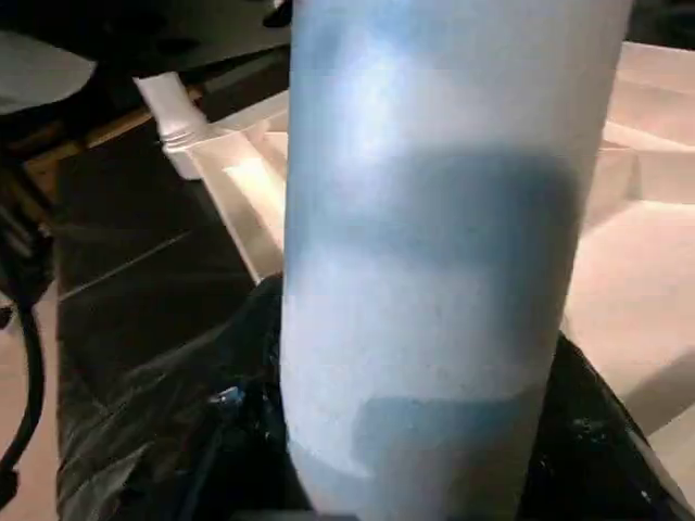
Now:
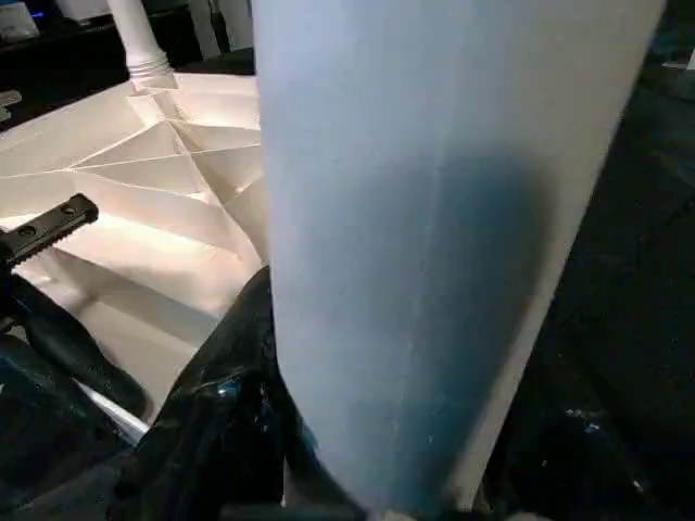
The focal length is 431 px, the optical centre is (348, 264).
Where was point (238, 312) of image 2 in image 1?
on the gripper
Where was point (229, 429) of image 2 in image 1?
on the gripper
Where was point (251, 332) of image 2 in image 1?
on the gripper
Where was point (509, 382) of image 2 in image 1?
on the gripper
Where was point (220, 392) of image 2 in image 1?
on the gripper
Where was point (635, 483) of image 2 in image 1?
on the gripper
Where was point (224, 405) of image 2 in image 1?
on the gripper
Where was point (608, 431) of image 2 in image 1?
on the gripper
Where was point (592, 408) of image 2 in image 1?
on the gripper
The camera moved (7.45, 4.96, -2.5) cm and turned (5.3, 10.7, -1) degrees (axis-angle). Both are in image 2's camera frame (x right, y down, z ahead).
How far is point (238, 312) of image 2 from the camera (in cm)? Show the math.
Match in image 1: it moves with the camera, so can't triangulate
Depth by eye ≈ 8.3 cm
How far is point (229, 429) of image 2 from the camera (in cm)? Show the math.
Match in image 1: it moves with the camera, so can't triangulate
Depth by eye ≈ 6.4 cm
